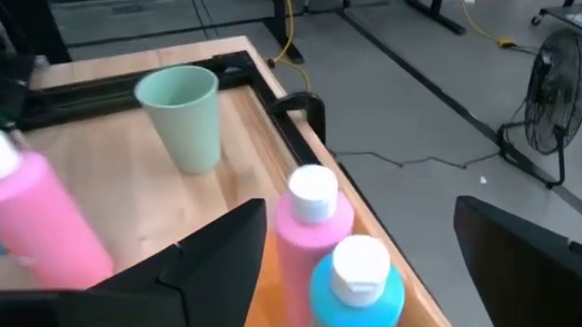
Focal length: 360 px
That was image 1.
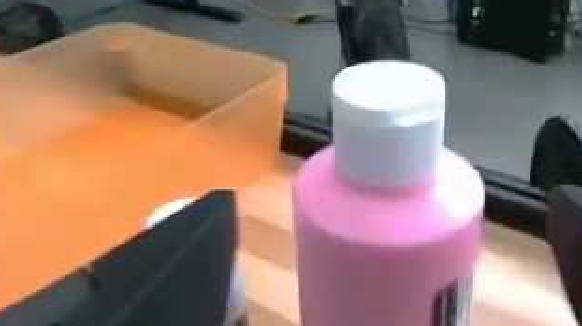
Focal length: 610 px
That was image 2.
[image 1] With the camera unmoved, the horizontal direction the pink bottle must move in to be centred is right.
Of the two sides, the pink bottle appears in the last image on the right.
